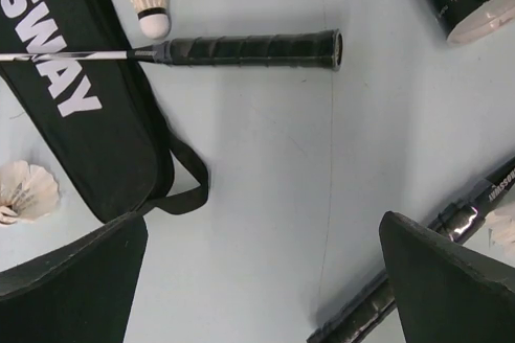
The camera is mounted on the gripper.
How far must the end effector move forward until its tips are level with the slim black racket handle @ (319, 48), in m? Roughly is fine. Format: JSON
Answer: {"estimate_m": 0.19}
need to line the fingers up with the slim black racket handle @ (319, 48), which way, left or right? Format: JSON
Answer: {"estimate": "right"}
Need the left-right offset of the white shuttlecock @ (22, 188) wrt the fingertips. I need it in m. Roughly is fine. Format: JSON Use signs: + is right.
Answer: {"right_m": -0.25}
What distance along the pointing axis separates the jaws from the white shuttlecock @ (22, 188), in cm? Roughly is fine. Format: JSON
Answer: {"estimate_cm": 18}
